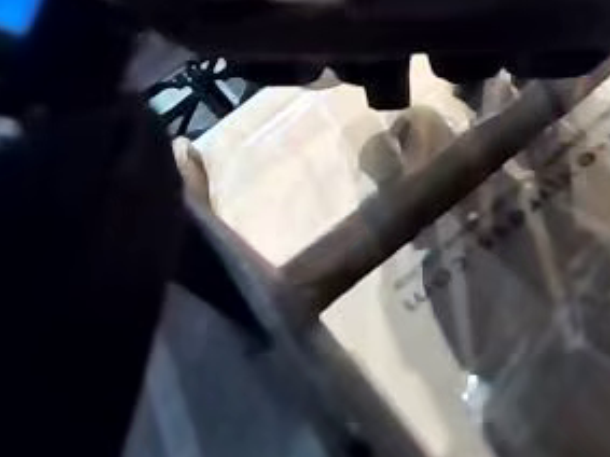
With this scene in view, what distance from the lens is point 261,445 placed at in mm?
112

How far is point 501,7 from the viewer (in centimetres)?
6.4

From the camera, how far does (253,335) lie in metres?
0.12

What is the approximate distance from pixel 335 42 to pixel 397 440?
0.216 feet

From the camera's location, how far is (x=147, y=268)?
72 mm

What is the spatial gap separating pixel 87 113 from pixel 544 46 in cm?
5.1

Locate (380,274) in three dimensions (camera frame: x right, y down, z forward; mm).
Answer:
(17, 10, 143)

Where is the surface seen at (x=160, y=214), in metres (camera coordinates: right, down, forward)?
(-0.016, -0.002, 0.072)

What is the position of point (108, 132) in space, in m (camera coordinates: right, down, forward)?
(-0.019, -0.009, 0.064)

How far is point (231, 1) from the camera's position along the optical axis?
0.06m

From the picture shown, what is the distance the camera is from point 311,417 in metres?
0.11

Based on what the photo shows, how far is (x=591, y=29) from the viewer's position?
2.70 inches

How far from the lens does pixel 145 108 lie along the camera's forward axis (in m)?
0.07

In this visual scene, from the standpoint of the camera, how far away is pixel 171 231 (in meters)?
0.07

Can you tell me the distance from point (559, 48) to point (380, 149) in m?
0.09
